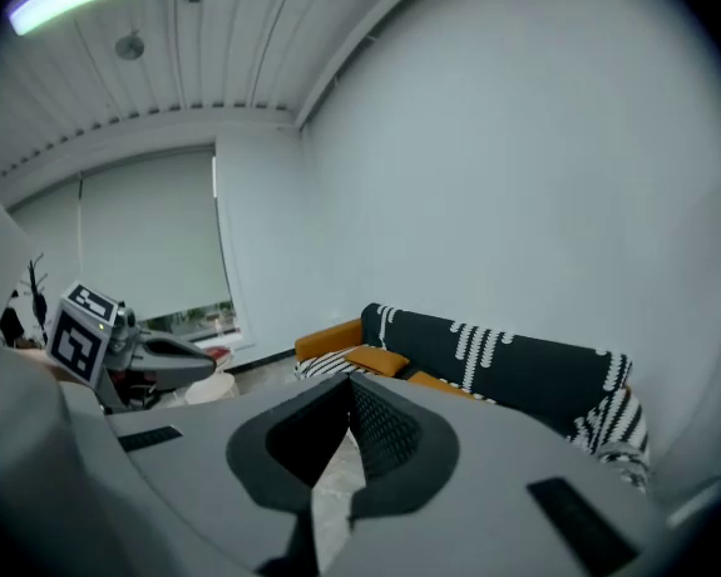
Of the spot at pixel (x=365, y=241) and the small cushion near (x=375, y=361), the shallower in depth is the small cushion near (x=375, y=361).
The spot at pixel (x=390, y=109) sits eighty-nine centimetres from the camera.
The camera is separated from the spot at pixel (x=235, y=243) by one hundred fifty-six centimetres.
